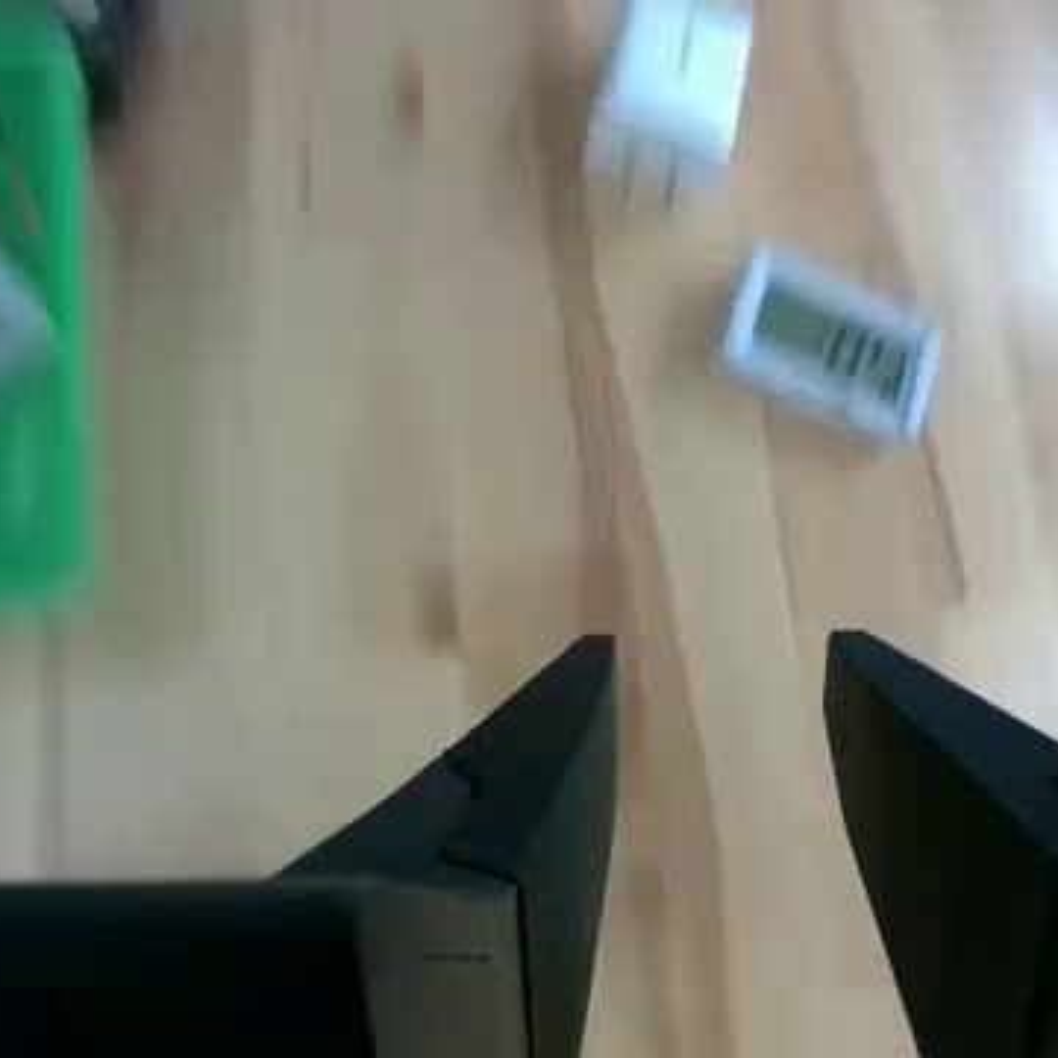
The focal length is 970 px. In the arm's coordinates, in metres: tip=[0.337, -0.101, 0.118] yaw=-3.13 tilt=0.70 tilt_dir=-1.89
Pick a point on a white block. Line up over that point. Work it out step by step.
White block: at (674, 95)
Where the gripper would land: (552, 756)
Gap right in the image: about 0.022 m
Gap up in the image: about 0.171 m
Image right, in the arm's axes = (cos(yaw), sin(yaw)) = (cos(-3.13), sin(-3.13)) = (-1.000, -0.012)
Image up, in the arm's axes = (-sin(yaw), cos(yaw)) = (0.012, -1.000)
Move = gap right * image right + gap up * image up = 0.022 * (-1.000, -0.012) + 0.171 * (0.012, -1.000) = (-0.020, -0.171) m
Target = tip + move = (0.337, -0.101) + (-0.020, -0.171) = (0.317, -0.272) m
Length of the move = sqrt((-0.020)^2 + (-0.171)^2) = 0.172 m
Lined up already (within 0.02 m)? 0.172 >= 0.02, so no
